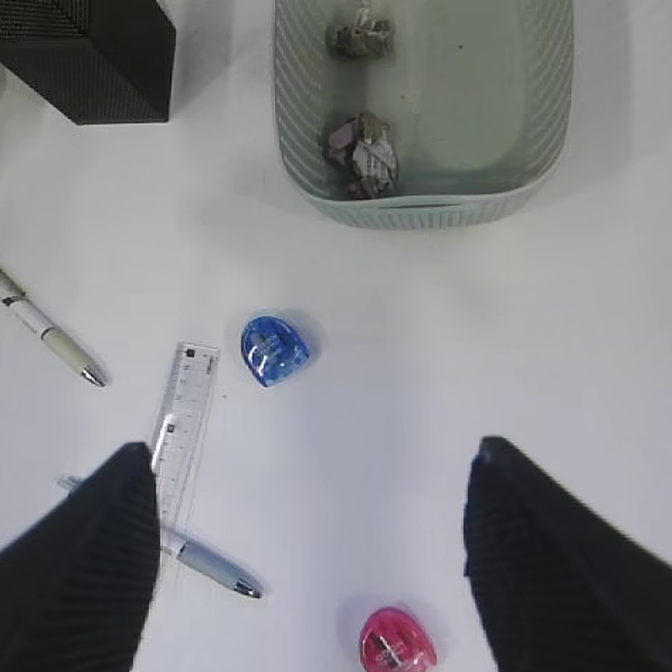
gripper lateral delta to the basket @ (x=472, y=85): right by 11 cm
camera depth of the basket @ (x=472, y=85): 45 cm
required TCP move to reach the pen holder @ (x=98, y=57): left by 11 cm; up by 4 cm; forward by 33 cm
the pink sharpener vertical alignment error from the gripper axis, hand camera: down by 25 cm
